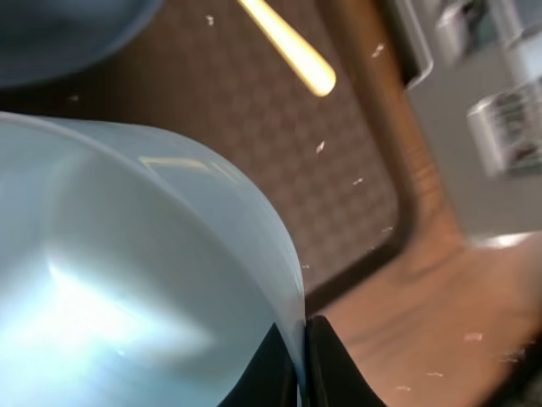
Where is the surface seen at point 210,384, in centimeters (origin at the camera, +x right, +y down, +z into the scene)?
(-2.4, 7.1, 14.6)

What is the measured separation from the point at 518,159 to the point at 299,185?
0.163m

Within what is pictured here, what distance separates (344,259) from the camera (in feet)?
0.928

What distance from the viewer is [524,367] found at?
35.0 cm

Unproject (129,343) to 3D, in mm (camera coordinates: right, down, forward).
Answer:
(-55, 55, 147)

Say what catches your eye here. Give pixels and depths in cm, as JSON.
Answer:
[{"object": "bowl wall", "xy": [81, 271], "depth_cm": 14.4}]

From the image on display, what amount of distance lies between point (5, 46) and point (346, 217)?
239 mm

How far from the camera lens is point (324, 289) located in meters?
0.276

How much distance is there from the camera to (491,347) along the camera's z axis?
0.336 m

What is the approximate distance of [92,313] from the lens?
14.6cm

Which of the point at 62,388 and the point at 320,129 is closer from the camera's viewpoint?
the point at 62,388

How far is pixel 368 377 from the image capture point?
0.288m

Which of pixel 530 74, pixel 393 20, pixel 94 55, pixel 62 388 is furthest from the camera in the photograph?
pixel 393 20

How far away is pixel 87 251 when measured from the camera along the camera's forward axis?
14.3 centimetres

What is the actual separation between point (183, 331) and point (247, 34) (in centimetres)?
20.7

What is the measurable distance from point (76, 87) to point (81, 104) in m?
0.010

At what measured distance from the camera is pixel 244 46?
0.261 m

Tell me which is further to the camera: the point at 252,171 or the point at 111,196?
the point at 252,171
